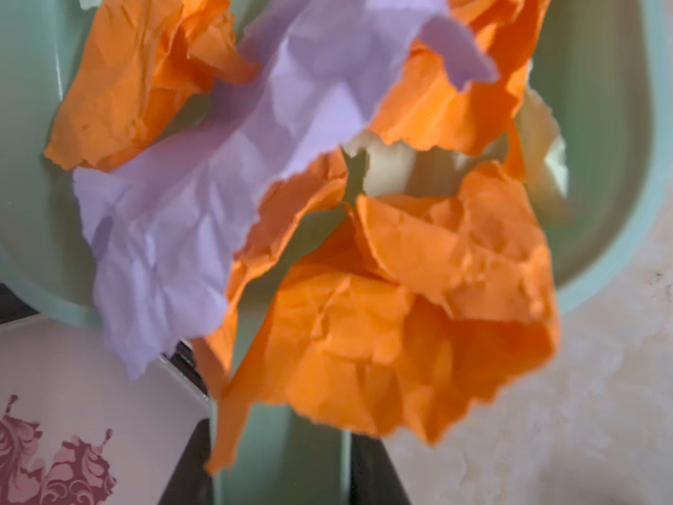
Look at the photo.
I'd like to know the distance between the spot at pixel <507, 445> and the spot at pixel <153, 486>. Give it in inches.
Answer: 12.0 inches
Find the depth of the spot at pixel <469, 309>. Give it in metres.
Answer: 0.073 metres
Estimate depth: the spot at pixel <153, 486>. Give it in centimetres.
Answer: 39.3 centimetres
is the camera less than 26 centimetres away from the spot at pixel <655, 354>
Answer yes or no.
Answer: No
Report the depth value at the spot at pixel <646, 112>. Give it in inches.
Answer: 3.3 inches
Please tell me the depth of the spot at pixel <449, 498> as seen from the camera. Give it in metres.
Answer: 0.418 metres
